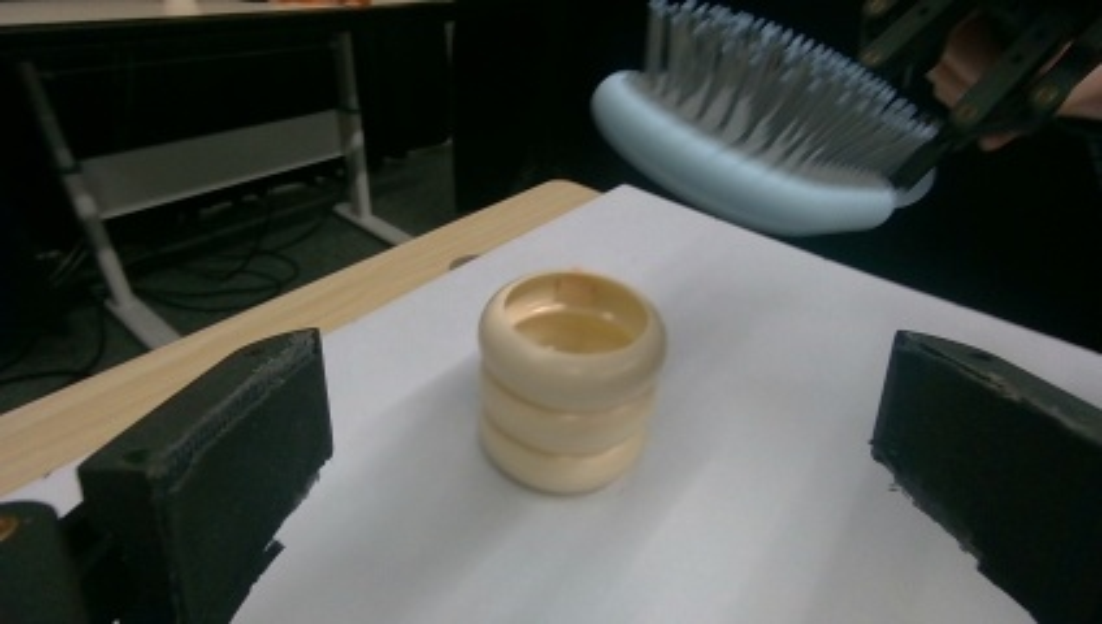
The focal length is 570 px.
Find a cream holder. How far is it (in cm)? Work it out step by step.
Pixel: (573, 331)
Endpoints: (571, 271), (571, 492)
Apparent span = 492 - 271 = 221 px
True span ~ 12.7 cm
Depth = focal length * true span / apparent span = 570 * 12.7 / 221 = 32.8 cm
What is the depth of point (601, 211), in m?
0.630
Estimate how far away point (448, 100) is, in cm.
247.6
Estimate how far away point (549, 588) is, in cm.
28.0
